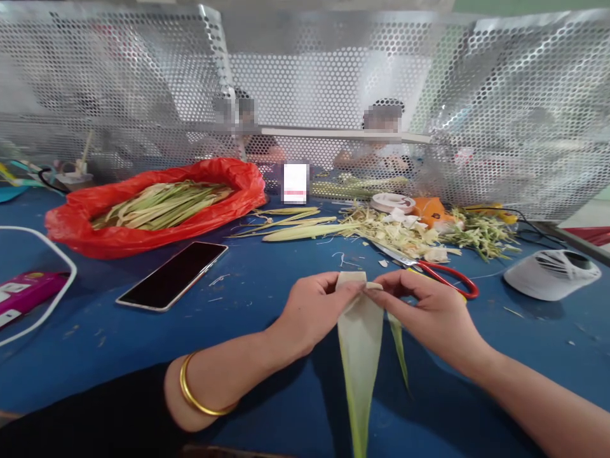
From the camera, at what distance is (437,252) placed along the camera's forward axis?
1.250 ft

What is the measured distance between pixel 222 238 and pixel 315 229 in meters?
0.205

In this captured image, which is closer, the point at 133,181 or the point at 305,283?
the point at 305,283

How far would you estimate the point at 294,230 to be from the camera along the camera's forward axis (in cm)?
43.8

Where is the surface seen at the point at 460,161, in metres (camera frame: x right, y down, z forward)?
(0.395, -0.227, 0.483)

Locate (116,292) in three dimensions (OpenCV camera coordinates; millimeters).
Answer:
(-280, 125, 304)

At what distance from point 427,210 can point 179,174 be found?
63.6 cm

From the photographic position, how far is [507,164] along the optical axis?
1.542 ft

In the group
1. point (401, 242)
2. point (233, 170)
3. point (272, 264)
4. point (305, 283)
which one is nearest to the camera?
point (305, 283)

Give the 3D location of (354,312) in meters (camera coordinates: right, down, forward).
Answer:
(0.057, 0.127, 0.225)

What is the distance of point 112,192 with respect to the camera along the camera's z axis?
40.4 cm

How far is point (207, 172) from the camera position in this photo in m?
0.540

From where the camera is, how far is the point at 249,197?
415 mm

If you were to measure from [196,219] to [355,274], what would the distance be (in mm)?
326

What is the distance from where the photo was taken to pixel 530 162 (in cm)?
45.7

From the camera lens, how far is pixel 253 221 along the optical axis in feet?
1.678

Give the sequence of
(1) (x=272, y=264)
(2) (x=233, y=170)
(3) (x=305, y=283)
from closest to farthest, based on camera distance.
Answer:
(3) (x=305, y=283), (1) (x=272, y=264), (2) (x=233, y=170)

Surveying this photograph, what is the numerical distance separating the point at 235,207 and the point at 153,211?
0.167 m

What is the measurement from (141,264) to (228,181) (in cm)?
30.7

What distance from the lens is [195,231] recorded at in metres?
0.348

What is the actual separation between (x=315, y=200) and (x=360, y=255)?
32.7 cm

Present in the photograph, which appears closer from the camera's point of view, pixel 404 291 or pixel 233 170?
pixel 404 291
